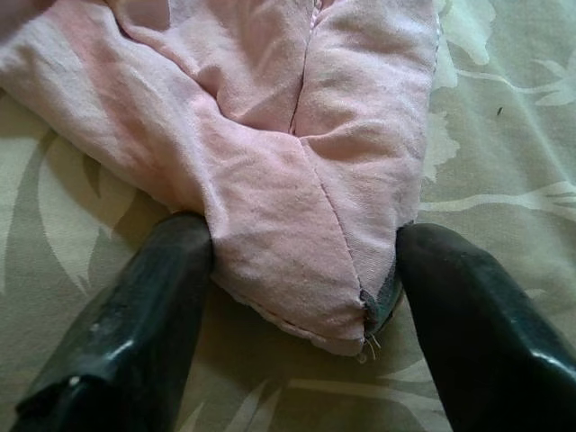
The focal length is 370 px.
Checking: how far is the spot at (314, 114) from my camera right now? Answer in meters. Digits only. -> 0.105
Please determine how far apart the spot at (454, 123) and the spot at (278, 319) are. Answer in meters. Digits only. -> 0.096
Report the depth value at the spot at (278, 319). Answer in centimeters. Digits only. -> 9.0
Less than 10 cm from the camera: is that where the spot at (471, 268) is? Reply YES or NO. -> YES
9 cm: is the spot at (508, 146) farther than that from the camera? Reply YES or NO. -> YES
